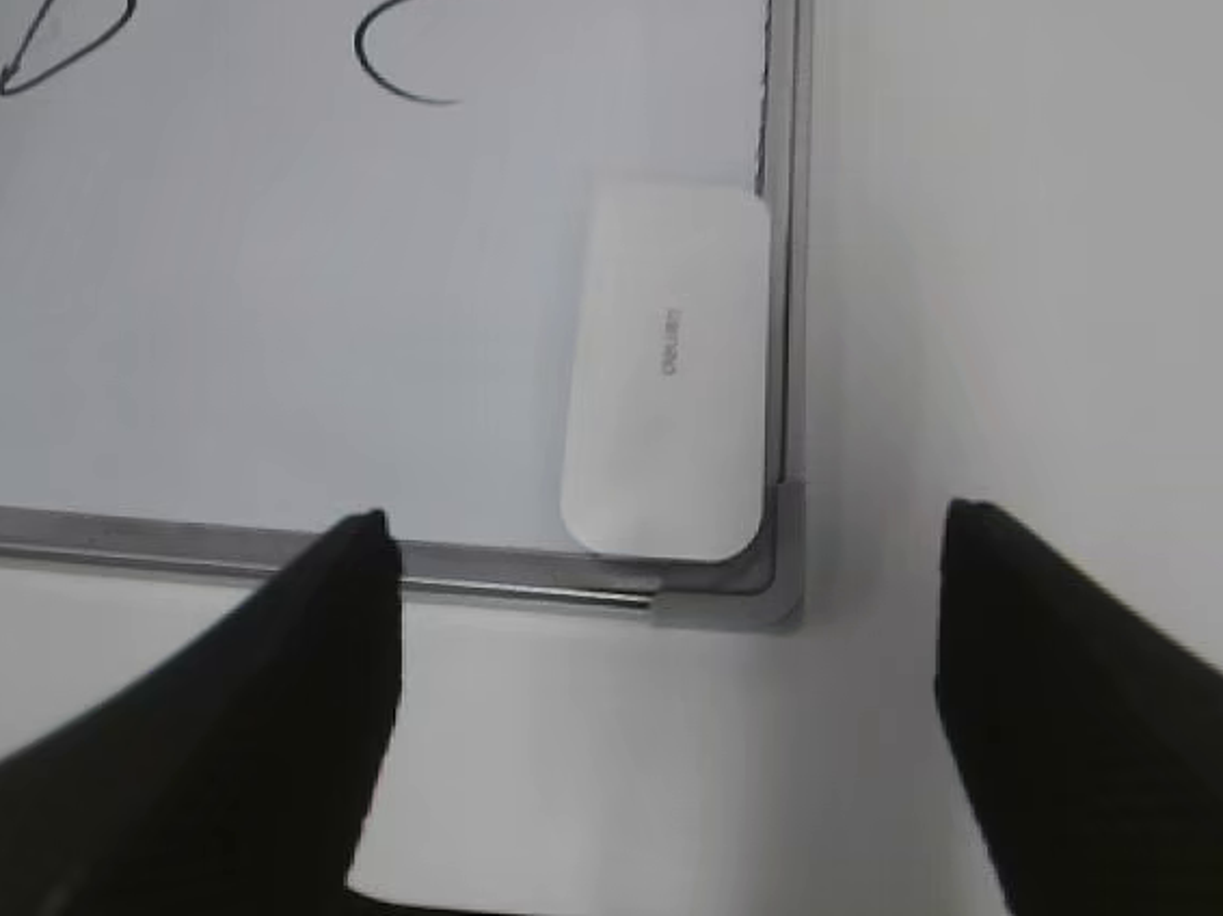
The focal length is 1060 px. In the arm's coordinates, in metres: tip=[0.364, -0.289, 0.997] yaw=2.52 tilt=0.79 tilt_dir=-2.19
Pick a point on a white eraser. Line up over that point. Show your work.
White eraser: pixel (668, 381)
Spot straight below the gripper: (655, 691)
Error right in the image: about 0.005 m
Error up in the image: about 0.090 m
Image right, in the arm's axes = (cos(yaw), sin(yaw)) = (cos(2.52), sin(2.52)) = (-0.813, 0.582)
Image up, in the arm's axes = (-sin(yaw), cos(yaw)) = (-0.582, -0.813)
Move = error right * image right + error up * image up = 0.005 * (-0.813, 0.582) + 0.090 * (-0.582, -0.813) = (-0.056, -0.070) m
New position = tip + move = (0.364, -0.289) + (-0.056, -0.070) = (0.308, -0.359) m
Length of the move = sqrt((-0.056)^2 + (-0.070)^2) = 0.090 m
Lined up before moving (within 0.02 m)? 0.090 >= 0.02, so no
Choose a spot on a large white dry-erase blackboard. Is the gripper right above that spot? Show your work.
Large white dry-erase blackboard: pixel (305, 122)
Spot straight below the gripper: (655, 691)
Error right in the image: about -0.131 m
Error up in the image: about 0.210 m
Image right, in the arm's axes = (cos(yaw), sin(yaw)) = (cos(2.52), sin(2.52)) = (-0.813, 0.582)
Image up, in the arm's axes = (-sin(yaw), cos(yaw)) = (-0.582, -0.813)
Move = error right * image right + error up * image up = -0.131 * (-0.813, 0.582) + 0.210 * (-0.582, -0.813) = (-0.016, -0.247) m
New position = tip + move = (0.364, -0.289) + (-0.016, -0.247) = (0.348, -0.536) m
Length of the move = sqrt((-0.016)^2 + (-0.247)^2) = 0.248 m
Lined up (within 0.02 m)? 0.248 >= 0.02, so no
